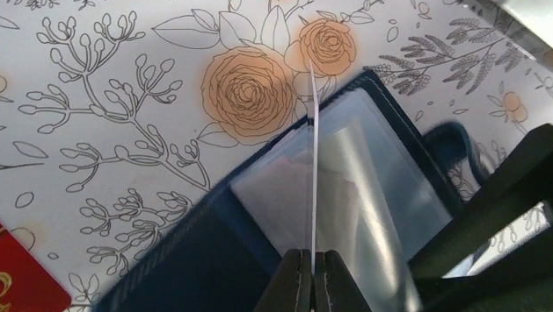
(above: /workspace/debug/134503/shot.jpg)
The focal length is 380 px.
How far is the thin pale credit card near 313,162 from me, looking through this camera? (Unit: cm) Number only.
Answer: 14
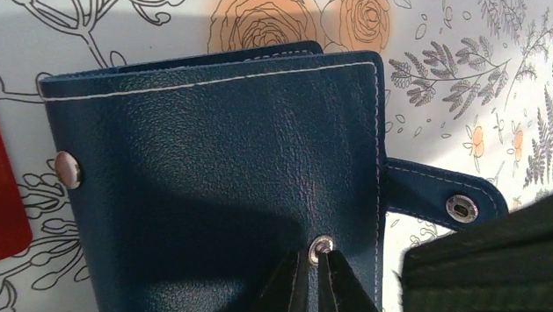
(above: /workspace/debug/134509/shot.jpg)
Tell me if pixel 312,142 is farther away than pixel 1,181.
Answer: yes
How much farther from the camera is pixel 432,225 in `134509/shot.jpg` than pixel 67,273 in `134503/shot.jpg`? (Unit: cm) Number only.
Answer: 3
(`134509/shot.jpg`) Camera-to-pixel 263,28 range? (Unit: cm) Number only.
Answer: 10
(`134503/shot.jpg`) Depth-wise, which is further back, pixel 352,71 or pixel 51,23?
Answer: pixel 352,71
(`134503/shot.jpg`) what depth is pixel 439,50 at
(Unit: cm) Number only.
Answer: 18
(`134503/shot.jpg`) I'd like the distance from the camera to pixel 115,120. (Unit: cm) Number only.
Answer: 15
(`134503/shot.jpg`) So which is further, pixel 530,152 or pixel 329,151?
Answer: pixel 329,151
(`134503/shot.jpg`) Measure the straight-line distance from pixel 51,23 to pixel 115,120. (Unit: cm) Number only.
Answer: 4
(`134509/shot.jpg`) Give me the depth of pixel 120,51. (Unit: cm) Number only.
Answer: 8
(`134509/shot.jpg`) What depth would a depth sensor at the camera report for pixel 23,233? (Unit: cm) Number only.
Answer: 8
